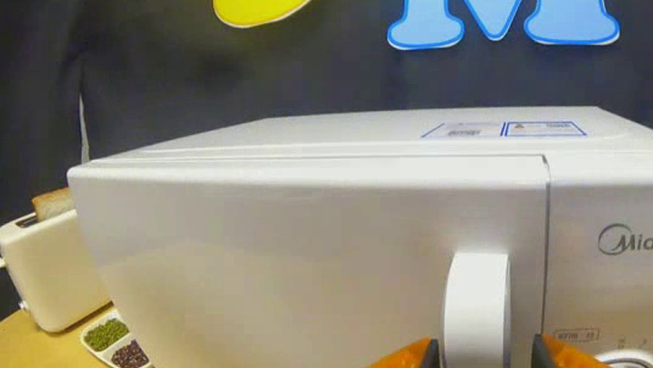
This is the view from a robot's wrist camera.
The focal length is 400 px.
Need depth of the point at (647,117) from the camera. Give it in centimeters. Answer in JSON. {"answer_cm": 39.5}
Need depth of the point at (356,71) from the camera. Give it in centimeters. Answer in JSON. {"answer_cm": 58.1}
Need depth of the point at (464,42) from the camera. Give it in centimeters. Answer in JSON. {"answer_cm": 49.8}
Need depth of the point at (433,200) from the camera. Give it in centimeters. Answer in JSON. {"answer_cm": 12.6}
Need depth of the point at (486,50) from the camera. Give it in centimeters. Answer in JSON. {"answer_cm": 48.6}
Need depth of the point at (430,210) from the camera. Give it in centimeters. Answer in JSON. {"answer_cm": 12.7}
